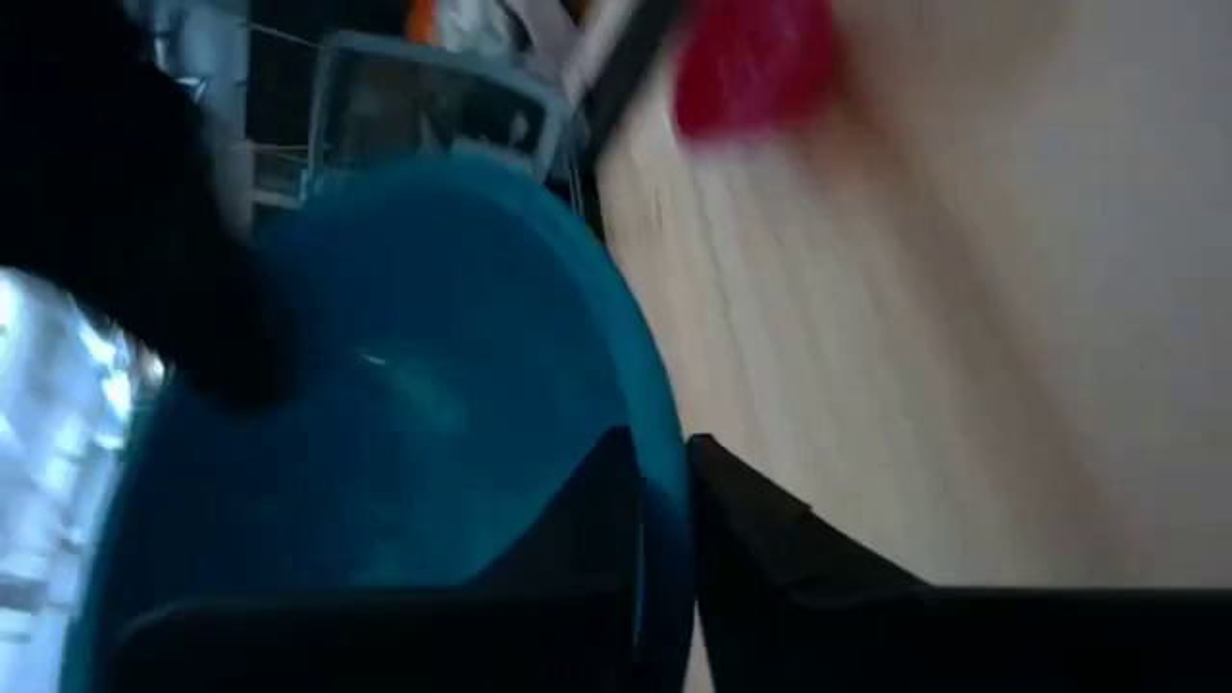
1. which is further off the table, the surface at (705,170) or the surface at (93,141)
the surface at (93,141)
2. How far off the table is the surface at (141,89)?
10 in
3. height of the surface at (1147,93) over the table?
0 in
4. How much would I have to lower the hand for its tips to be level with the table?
7 in
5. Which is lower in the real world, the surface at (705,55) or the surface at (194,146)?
the surface at (705,55)
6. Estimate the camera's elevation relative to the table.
9 in
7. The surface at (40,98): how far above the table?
11 in
